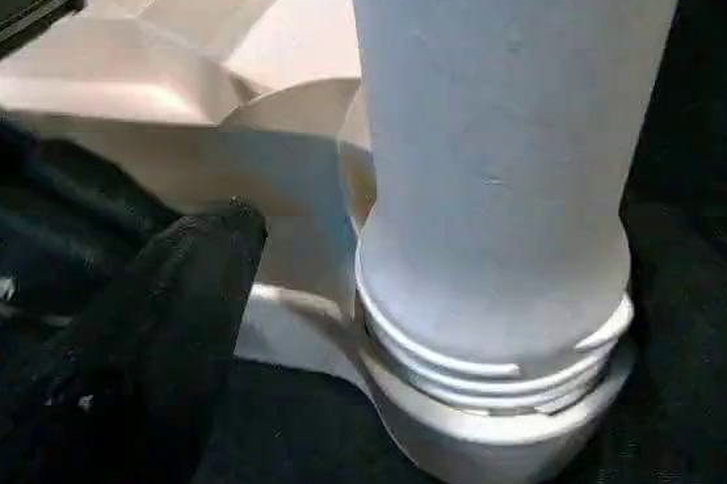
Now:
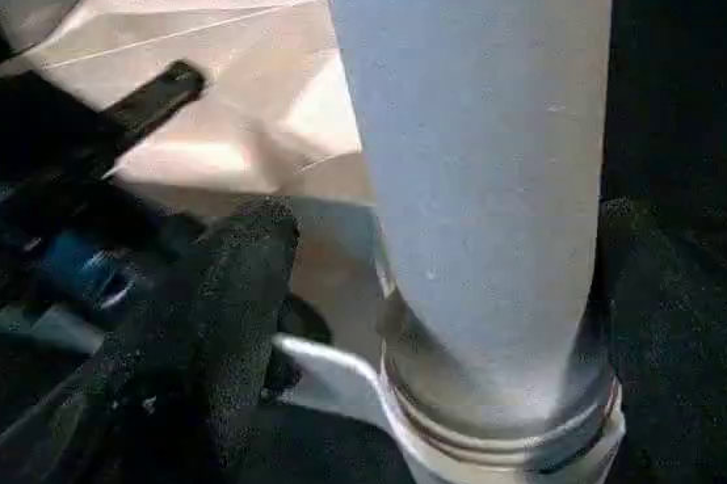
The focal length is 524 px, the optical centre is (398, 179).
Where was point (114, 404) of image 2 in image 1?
on the gripper
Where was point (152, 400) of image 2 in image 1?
on the gripper
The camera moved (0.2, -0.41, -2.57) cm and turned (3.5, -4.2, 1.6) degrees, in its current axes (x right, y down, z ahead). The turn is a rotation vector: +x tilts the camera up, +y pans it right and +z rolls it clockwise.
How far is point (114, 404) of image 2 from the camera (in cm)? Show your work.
Match in image 1: it moves with the camera, so can't triangulate
Depth by eye ≈ 5.7 cm
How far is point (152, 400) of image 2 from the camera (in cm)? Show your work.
Match in image 1: it moves with the camera, so can't triangulate
Depth by eye ≈ 5.9 cm
